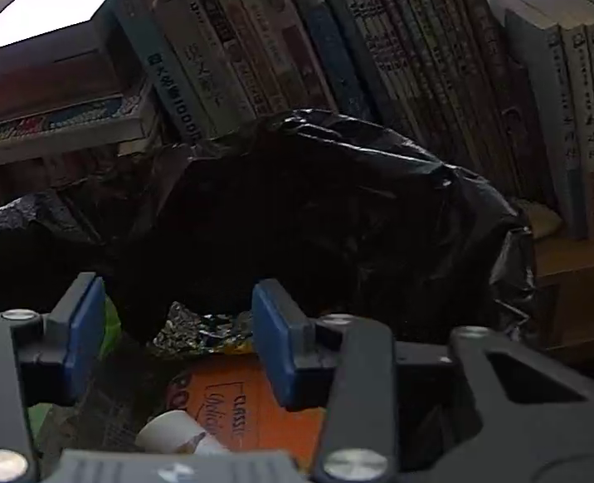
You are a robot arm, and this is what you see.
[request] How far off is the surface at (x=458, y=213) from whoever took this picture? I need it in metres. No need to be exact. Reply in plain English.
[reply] The range from the camera to the surface at (x=458, y=213) is 0.24 metres.
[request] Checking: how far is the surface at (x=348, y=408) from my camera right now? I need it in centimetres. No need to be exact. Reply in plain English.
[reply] The distance between the lens and the surface at (x=348, y=408) is 7 centimetres.
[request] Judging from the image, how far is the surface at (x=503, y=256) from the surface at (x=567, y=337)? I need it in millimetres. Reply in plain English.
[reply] The distance of the surface at (x=503, y=256) from the surface at (x=567, y=337) is about 270 millimetres.
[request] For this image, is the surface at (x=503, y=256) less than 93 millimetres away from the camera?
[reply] no
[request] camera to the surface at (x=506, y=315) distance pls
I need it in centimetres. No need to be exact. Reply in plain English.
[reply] In this image, the depth of the surface at (x=506, y=315) is roughly 20 centimetres.
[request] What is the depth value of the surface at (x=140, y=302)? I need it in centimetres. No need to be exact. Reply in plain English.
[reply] The estimated depth of the surface at (x=140, y=302) from the camera is 34 centimetres.
